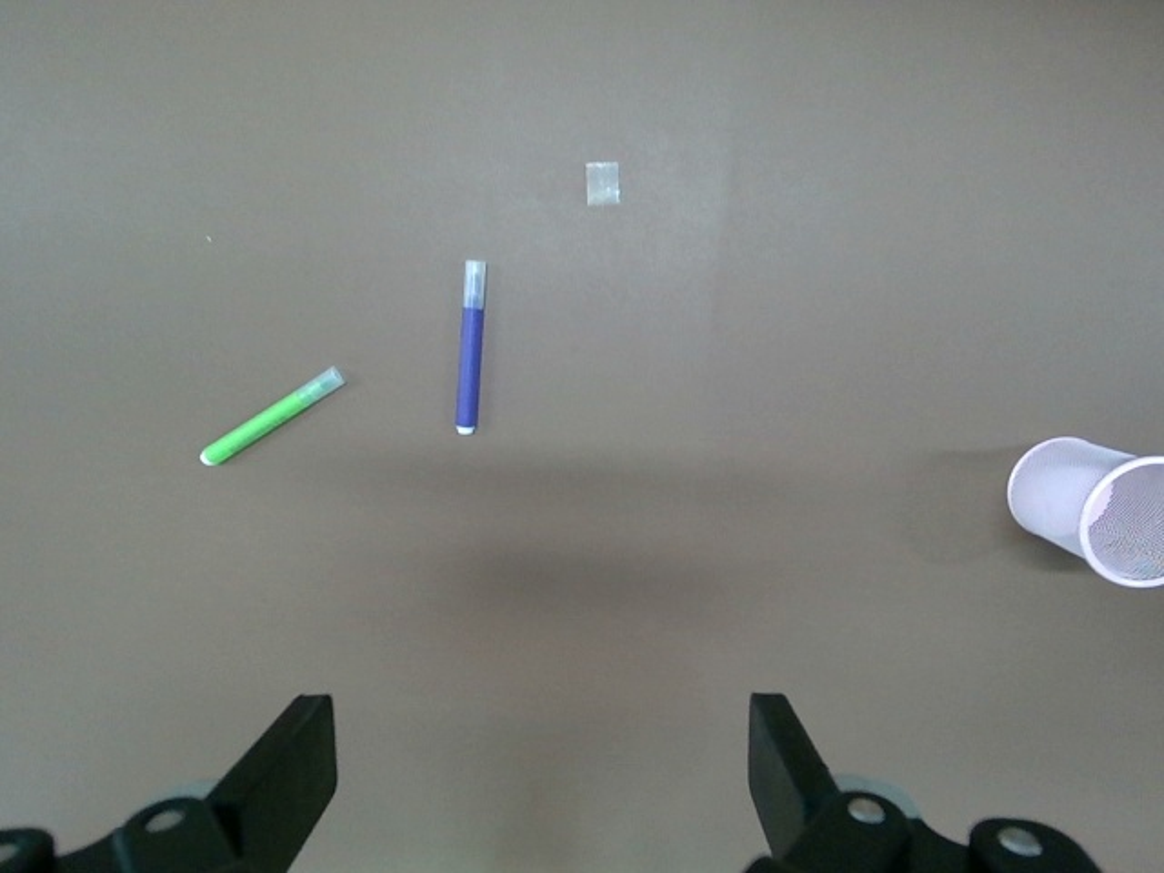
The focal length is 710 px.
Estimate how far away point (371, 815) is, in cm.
62.6
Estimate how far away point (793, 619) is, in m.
0.578
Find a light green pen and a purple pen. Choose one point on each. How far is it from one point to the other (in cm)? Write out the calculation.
Light green pen: pixel (324, 382), depth ≈ 54.6 cm
Purple pen: pixel (475, 268), depth ≈ 53.1 cm
Gap across the image ≈ 14.7 cm
Depth gap = 54.6 - 53.1 = 1.5 cm
Straight-line distance = sqrt(gap across the image^2 + depth gap^2) = sqrt(14.7^2 + 1.5^2) = 14.8 cm
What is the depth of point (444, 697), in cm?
60.1
